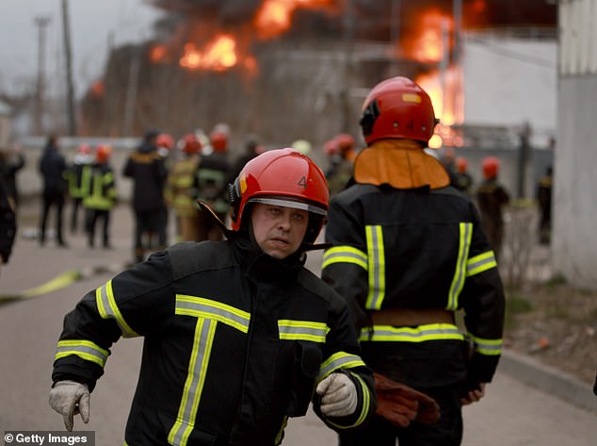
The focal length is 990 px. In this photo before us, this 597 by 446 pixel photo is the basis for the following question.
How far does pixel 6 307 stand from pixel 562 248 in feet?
21.9

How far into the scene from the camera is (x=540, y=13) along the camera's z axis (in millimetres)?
58656

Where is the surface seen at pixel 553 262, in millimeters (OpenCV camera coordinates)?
(3234, 502, 12625)

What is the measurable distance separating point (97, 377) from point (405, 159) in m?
1.66

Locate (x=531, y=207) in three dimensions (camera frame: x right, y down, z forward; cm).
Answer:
(648, -42, 2766)

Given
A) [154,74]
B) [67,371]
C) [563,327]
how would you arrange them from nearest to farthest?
[67,371] → [563,327] → [154,74]

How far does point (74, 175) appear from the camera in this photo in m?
19.2

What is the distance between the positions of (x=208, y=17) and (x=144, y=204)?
44.7 m

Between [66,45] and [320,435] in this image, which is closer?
[320,435]

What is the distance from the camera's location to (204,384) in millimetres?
3086

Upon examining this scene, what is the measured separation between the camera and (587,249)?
12.0m

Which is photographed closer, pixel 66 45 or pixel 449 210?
pixel 449 210

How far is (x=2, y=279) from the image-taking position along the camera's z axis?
13477 mm

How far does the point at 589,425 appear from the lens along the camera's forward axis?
6.74 metres

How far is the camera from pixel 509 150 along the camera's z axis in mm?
33062

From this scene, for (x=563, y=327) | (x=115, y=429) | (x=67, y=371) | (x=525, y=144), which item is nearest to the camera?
(x=67, y=371)

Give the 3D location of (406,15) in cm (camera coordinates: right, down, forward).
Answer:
(643, -1236, 5931)

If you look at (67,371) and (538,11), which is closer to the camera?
(67,371)

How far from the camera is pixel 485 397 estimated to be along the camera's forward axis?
25.0 ft

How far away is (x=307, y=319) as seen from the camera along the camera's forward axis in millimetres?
3182

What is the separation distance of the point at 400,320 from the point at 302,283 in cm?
90

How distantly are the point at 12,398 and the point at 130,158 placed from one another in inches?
331

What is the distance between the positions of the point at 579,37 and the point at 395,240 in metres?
9.14
